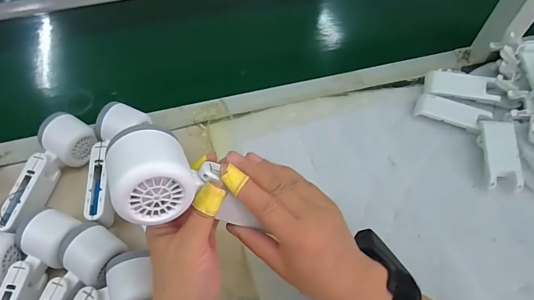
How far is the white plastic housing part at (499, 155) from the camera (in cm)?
46.8
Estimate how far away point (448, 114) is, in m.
0.50
